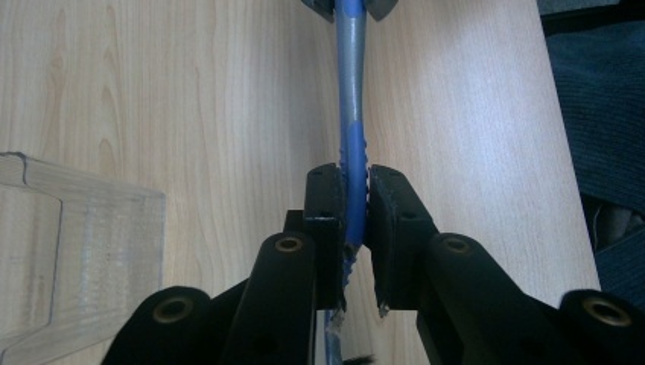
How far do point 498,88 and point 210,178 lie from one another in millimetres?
213

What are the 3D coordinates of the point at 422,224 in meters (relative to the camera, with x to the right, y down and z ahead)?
(0.023, 0.010, 0.077)

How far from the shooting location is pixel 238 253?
24.0 centimetres

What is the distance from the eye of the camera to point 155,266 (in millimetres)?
246

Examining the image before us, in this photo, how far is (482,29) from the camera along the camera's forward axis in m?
0.223

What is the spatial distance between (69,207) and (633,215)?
335 mm

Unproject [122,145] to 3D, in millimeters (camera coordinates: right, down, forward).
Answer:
(-172, -32, 282)

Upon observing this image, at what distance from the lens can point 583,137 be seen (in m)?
0.217

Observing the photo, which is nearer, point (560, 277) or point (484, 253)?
point (484, 253)

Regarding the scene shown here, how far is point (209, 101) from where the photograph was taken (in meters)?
0.268

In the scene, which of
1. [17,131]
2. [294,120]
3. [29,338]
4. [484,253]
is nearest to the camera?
[484,253]

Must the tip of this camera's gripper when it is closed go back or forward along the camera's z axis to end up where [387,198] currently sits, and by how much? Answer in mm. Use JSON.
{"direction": "back", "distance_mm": 25}

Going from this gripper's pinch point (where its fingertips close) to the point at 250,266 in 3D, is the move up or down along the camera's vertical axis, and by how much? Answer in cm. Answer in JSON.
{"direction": "down", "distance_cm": 5.3}

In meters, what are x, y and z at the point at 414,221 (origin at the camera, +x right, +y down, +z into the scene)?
(0.021, 0.009, 0.077)

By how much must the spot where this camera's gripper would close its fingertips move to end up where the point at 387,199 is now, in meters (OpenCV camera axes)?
(0.008, -0.003, -0.026)

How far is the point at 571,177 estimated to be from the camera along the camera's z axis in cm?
19.5

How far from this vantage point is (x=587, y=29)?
0.917 feet

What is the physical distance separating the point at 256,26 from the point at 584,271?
282 millimetres

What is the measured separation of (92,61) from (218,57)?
0.441 feet

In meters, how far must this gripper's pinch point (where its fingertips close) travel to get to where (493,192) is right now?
0.133

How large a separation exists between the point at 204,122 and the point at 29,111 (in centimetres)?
19.6

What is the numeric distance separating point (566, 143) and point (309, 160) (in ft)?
0.533

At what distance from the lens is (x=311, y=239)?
0.246ft

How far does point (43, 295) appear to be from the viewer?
165mm

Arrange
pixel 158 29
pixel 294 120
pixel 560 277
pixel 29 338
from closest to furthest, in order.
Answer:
1. pixel 29 338
2. pixel 560 277
3. pixel 294 120
4. pixel 158 29

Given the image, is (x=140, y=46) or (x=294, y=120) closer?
(x=294, y=120)

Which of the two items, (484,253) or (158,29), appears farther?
(158,29)
